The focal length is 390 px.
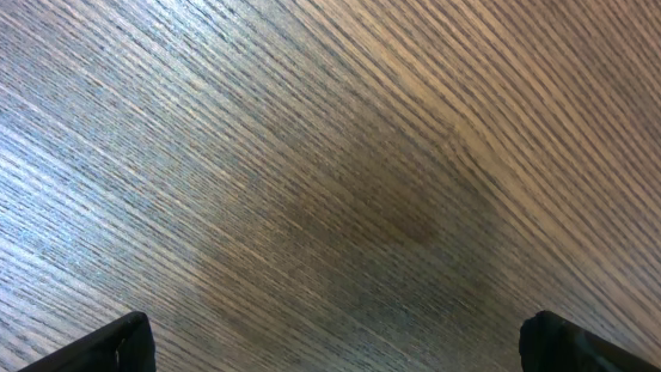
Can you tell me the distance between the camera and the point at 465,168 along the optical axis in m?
0.116

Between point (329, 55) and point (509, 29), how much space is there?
5.3 cm

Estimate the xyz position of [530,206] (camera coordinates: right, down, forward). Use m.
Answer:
(0.063, 0.006, 0.120)

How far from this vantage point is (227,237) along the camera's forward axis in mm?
115

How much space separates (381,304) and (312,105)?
65 millimetres

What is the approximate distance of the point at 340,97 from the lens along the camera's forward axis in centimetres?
11.0

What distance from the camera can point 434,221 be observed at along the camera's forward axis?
0.389 feet

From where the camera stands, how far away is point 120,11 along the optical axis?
0.336 ft

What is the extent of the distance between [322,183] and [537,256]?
75 mm

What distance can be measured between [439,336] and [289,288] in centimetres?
5.2

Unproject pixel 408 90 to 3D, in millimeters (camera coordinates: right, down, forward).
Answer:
(22, -27, 111)

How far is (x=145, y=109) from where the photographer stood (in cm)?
10.7

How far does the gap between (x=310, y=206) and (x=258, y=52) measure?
45 millimetres

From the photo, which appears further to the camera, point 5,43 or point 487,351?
point 487,351

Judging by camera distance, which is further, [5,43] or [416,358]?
[416,358]

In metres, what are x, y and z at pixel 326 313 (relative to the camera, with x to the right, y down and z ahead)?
(-0.001, 0.040, 0.121)

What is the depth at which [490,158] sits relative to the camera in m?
0.117

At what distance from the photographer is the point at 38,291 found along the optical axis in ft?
0.372

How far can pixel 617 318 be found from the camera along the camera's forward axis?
13.0 cm
